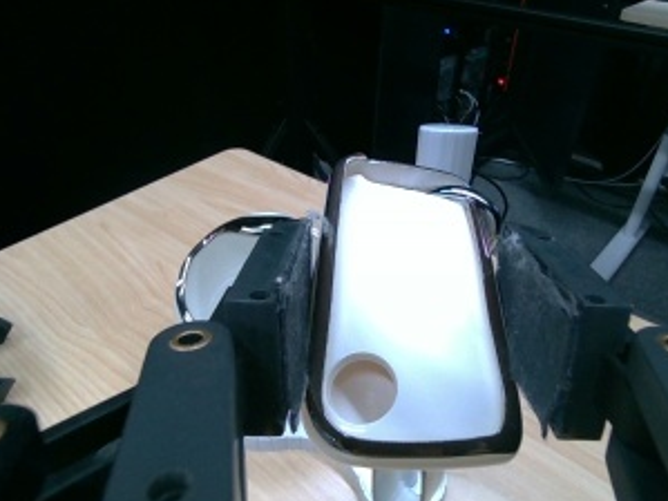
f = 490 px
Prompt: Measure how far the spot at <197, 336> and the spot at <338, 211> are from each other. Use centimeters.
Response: Roughly 3.8 centimetres

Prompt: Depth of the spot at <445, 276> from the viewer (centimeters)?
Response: Roughly 8.7 centimetres

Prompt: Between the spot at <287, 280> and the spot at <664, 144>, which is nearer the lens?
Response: The spot at <287, 280>

